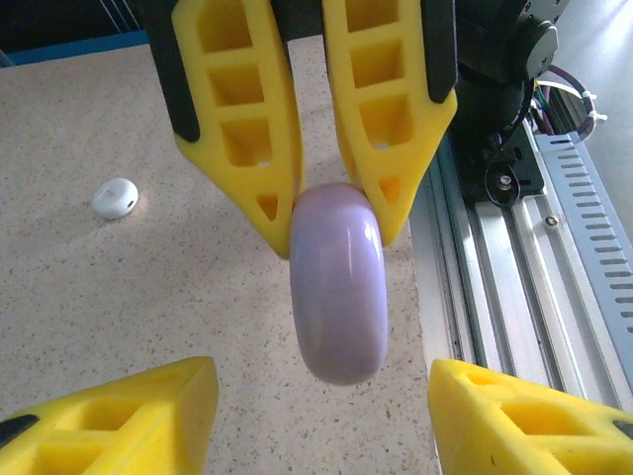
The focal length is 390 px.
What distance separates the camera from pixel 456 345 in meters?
0.292

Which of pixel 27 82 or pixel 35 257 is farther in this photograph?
pixel 27 82

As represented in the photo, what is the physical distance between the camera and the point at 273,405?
29.2 cm

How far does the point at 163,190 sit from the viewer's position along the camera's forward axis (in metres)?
0.429

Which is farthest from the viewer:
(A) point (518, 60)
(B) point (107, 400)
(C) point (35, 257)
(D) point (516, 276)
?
(C) point (35, 257)

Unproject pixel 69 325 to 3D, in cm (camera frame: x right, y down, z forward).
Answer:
(-23.3, 8.3, 36.1)

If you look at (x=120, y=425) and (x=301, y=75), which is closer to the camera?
(x=120, y=425)

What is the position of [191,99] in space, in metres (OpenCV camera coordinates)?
(-0.026, -0.029, 0.081)

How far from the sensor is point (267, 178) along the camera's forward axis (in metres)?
0.085

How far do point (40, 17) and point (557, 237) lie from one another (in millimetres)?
817

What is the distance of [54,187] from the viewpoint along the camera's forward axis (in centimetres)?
46.4

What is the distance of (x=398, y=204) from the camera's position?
0.087m

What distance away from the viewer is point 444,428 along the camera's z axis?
79mm

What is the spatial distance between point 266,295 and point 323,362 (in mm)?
266

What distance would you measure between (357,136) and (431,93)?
0.017 meters

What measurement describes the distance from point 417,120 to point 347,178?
31.0 centimetres

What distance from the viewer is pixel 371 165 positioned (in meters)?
0.084

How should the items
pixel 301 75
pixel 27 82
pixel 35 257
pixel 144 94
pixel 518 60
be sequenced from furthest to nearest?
pixel 27 82
pixel 144 94
pixel 301 75
pixel 35 257
pixel 518 60

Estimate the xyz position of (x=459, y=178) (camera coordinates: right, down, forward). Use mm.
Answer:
(135, -55, 364)

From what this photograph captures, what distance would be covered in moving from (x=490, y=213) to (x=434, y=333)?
123 mm

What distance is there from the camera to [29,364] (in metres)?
0.346

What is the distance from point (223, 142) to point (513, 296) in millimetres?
289

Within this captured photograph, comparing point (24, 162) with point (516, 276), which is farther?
point (24, 162)
